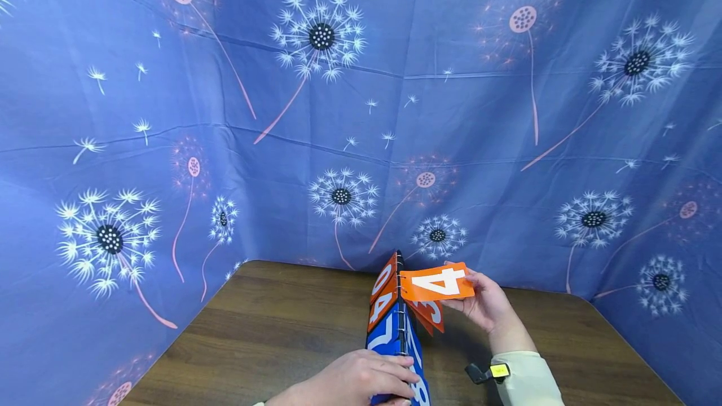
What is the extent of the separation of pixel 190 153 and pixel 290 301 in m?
0.453

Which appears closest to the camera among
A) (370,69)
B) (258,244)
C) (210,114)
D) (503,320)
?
(503,320)

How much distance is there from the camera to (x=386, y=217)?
67.4cm

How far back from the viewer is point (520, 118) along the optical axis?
1.810 feet

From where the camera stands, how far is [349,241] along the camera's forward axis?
2.376ft

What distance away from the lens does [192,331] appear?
1.946 feet

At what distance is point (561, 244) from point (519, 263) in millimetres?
118

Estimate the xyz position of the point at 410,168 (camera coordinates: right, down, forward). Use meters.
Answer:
(0.130, -0.088, 0.605)

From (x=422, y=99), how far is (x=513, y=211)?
15.26 inches

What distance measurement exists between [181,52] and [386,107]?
0.416 meters

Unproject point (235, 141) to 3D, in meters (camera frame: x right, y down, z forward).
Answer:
(-0.288, -0.167, 0.635)

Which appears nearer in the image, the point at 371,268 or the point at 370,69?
the point at 370,69

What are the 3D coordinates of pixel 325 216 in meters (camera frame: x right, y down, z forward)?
(-0.078, 0.040, 0.707)

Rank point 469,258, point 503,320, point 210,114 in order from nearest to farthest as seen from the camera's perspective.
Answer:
point 503,320 → point 210,114 → point 469,258

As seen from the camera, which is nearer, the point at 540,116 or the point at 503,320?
the point at 503,320

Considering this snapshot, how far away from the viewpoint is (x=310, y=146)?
620 millimetres

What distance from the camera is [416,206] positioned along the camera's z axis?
2.129ft

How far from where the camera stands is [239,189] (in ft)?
2.315

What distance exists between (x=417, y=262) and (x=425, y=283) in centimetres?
18.6

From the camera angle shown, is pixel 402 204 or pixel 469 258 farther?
pixel 469 258

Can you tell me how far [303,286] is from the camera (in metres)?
0.742

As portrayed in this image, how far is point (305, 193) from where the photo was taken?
67.6 centimetres

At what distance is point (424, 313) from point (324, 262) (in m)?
0.351
